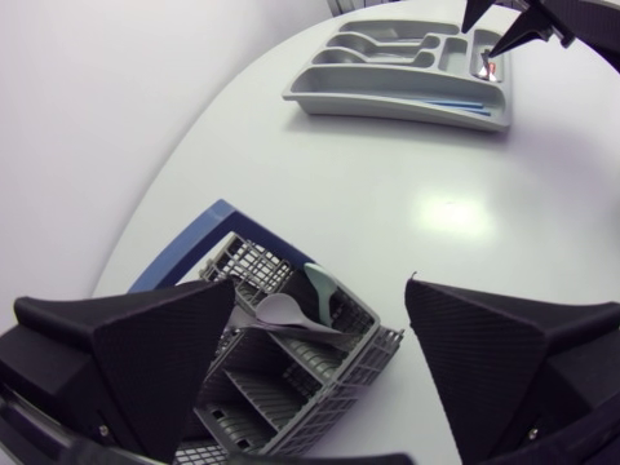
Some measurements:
**how far away is the basket @ (x=362, y=342) from the camera in this shot
Report lengths in mm.**
175

**how far away is the spoon @ (x=286, y=310) from the camera in this shot
Report lengths in mm.**
210

**how far away is the point at (x=371, y=9) from the camera in this shot
Report lengths in mm.**
639

